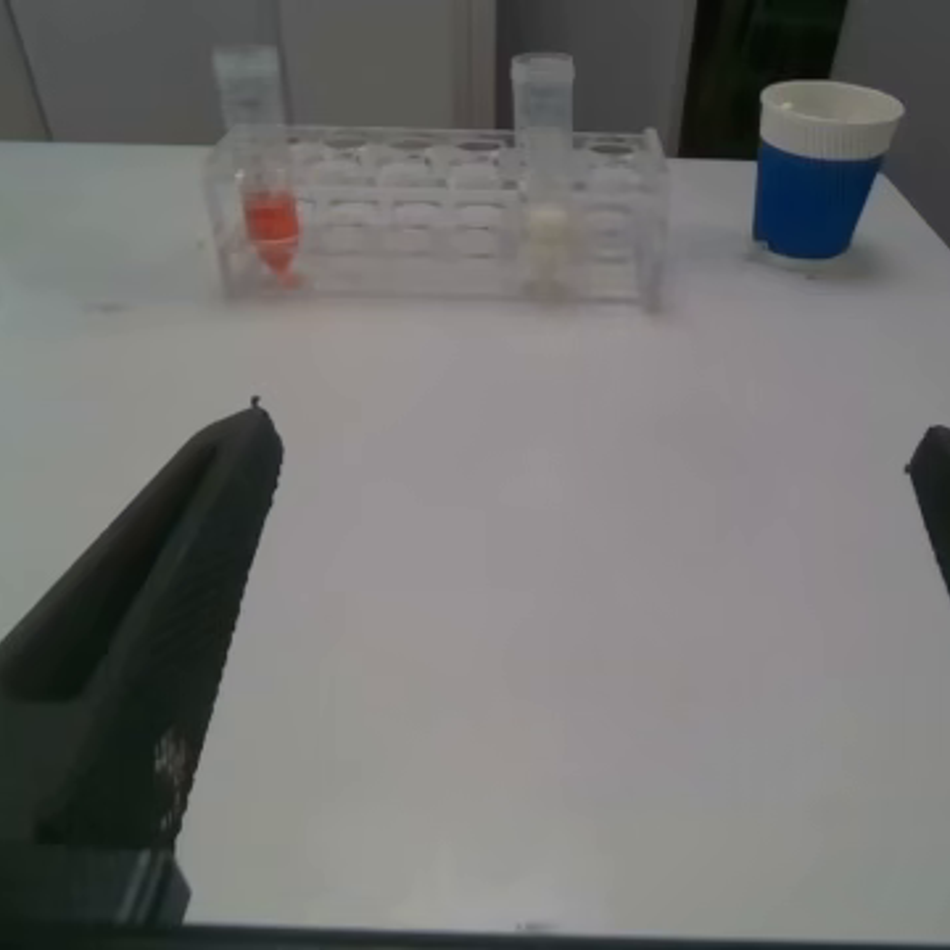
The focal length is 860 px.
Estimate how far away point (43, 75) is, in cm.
131.0
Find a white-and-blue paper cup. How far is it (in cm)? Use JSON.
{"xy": [827, 120], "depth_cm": 44.9}
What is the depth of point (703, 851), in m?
0.23
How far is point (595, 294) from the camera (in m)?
0.47
